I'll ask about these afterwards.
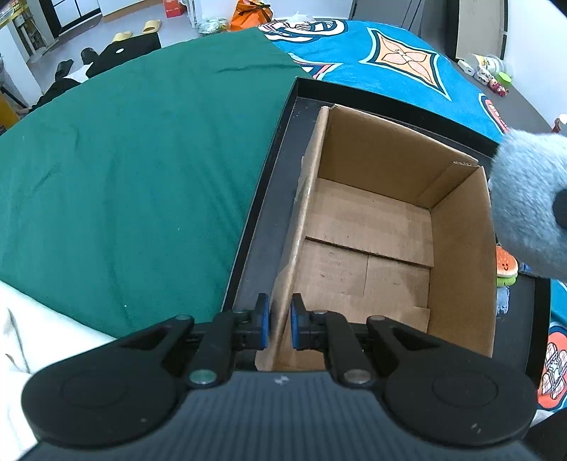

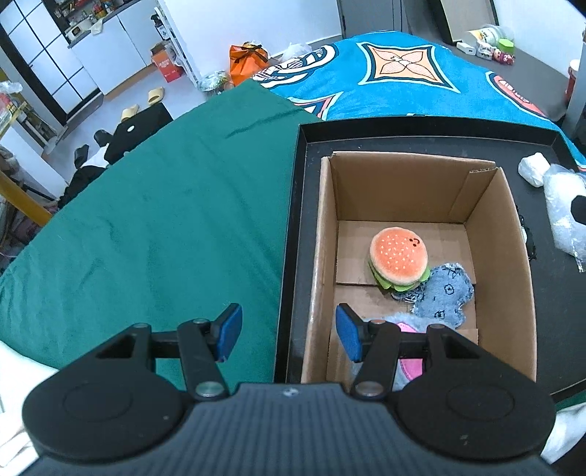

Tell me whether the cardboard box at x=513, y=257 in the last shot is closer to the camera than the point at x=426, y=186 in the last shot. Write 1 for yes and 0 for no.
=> 1
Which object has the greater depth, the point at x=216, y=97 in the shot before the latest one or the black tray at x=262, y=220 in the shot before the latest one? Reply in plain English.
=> The point at x=216, y=97 in the shot before the latest one is further away.
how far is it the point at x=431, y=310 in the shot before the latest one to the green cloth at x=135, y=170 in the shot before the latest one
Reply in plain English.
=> I'd say 36.7 centimetres.
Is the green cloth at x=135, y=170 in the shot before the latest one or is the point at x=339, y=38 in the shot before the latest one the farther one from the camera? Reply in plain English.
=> The point at x=339, y=38 in the shot before the latest one is the more distant one.
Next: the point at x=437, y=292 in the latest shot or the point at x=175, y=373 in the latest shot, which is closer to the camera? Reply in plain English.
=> Going with the point at x=437, y=292 in the latest shot.
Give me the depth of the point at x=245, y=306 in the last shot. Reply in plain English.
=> Somewhere near 28.6 centimetres.
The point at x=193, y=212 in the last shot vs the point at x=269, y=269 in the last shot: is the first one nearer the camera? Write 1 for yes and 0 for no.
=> 0
